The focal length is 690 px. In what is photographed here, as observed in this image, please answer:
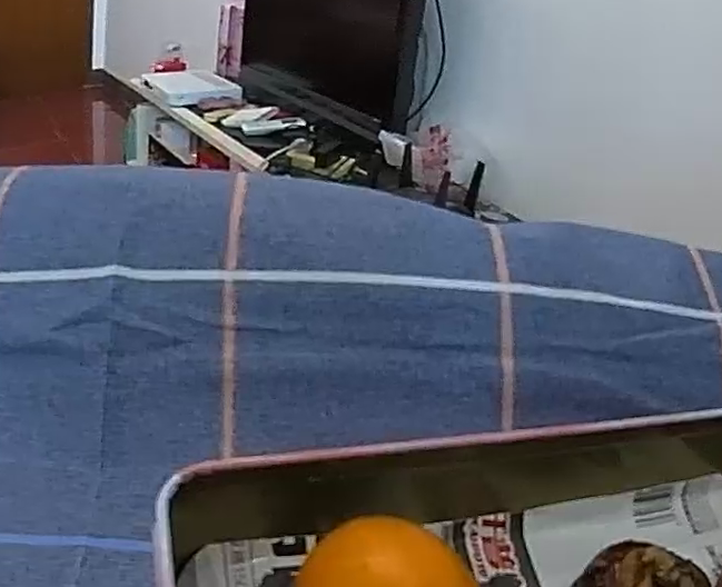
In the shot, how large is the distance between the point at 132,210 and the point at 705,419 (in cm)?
20.0

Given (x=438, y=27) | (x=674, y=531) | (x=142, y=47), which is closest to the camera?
(x=674, y=531)

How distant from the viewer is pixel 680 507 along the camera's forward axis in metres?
0.201

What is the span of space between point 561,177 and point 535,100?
0.553ft

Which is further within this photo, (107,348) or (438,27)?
(438,27)

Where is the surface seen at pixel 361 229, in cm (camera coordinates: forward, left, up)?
(23.2, 0.0, 2.2)

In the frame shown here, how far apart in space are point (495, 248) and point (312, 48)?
1.577m

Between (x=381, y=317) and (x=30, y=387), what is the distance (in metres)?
0.116

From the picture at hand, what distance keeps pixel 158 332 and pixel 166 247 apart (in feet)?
0.099

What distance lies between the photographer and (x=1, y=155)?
2.779 m

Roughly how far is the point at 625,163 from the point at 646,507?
107.8 centimetres

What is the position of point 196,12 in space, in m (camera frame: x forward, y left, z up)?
(2.619, 0.677, 1.190)

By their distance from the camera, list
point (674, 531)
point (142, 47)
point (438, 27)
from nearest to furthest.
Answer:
point (674, 531)
point (438, 27)
point (142, 47)

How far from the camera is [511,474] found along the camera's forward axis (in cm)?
17.6

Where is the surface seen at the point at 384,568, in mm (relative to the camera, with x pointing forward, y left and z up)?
(97, -3, -41)

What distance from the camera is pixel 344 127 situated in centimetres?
153.3

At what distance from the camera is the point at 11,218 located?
0.221m

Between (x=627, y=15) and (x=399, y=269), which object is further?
(x=627, y=15)

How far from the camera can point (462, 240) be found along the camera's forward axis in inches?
9.23

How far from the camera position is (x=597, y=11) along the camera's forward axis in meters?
1.144

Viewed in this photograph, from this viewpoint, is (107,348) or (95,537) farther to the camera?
(107,348)

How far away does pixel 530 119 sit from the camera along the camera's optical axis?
1327mm

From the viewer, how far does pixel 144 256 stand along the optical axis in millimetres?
218
